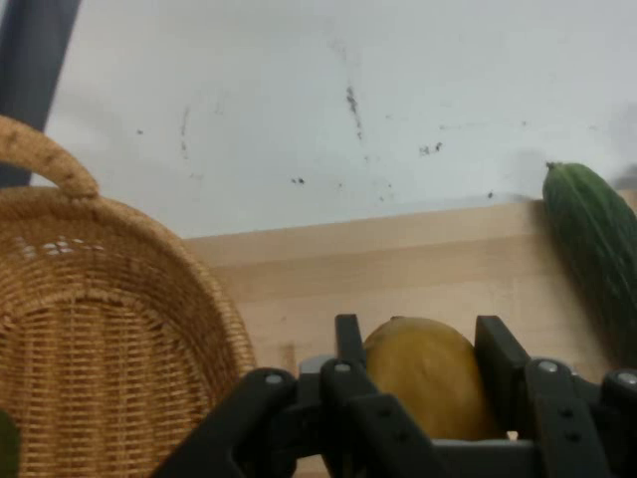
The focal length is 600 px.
The range from the camera to the point at column 271, row 161 is 39.8 cm.
Between the yellow fruit at pixel column 429, row 376 and the point at column 504, row 315, the one lying at greater depth is the point at column 504, row 315.
The estimated depth of the point at column 366, row 210 from the camera is 37.9 cm.
Of the two, the point at column 190, row 105 and the point at column 398, row 422, the farther is the point at column 190, row 105.
The point at column 523, row 37 and the yellow fruit at pixel column 429, row 376 sit about 30.3 cm from each other.
